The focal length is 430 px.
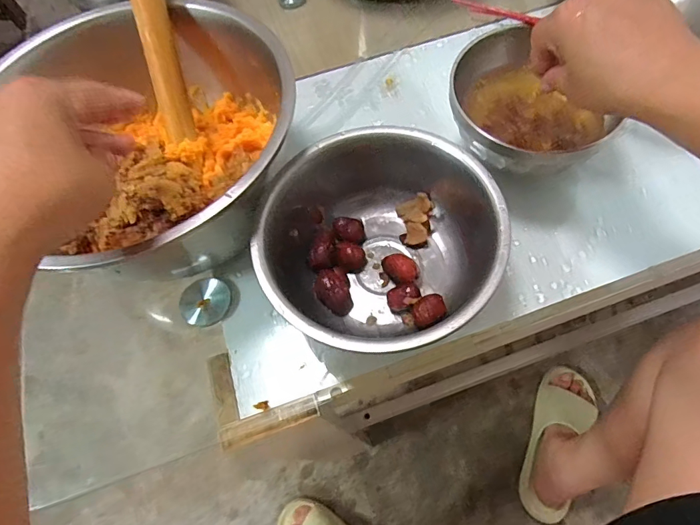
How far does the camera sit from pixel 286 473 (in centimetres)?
80.9

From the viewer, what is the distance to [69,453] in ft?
2.755

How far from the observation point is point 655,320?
31.50 inches

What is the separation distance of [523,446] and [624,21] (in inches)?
28.15

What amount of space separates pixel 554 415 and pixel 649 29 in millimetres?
685

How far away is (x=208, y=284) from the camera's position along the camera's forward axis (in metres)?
0.391

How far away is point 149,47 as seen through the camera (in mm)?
390

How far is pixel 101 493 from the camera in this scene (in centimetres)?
82.7

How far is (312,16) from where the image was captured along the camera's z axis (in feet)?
1.869

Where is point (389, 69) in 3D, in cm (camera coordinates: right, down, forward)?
(4.7, -22.3, 49.6)

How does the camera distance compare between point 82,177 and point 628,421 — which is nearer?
point 82,177

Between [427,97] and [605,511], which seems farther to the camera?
[605,511]

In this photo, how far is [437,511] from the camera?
0.758 metres

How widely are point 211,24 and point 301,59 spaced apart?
15.0 cm

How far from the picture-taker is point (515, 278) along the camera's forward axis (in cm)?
37.1

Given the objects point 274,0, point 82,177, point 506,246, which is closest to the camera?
point 82,177

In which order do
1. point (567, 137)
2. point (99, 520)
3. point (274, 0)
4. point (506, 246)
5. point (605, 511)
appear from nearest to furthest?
point (506, 246)
point (567, 137)
point (274, 0)
point (605, 511)
point (99, 520)

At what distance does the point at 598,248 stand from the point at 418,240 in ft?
0.534

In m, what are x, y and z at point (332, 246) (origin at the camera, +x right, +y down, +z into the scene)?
(-0.013, -0.014, 0.375)

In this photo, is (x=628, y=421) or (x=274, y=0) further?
(x=274, y=0)

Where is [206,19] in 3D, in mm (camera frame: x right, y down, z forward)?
(-126, -217, 395)

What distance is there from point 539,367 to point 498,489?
0.235m

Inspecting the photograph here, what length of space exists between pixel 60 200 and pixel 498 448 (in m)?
0.780
